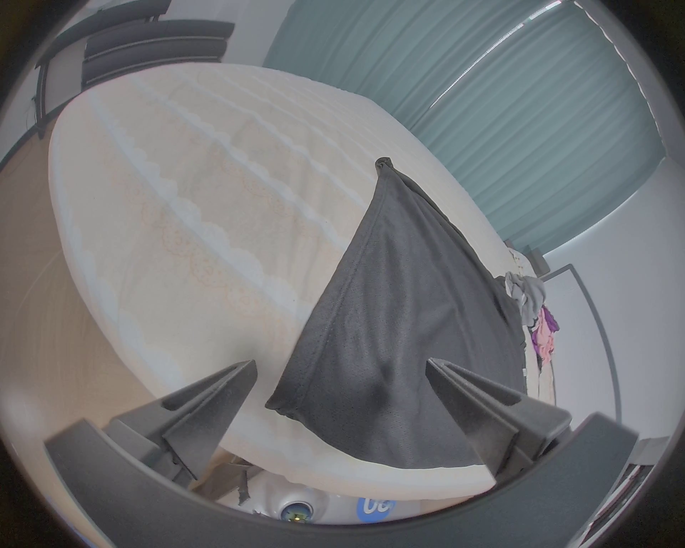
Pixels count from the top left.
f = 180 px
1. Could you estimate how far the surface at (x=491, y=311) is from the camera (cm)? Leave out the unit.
28.8
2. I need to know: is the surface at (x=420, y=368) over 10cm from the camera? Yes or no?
yes
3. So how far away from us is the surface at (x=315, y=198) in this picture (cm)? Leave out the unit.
17.2
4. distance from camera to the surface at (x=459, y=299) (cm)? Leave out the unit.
22.6
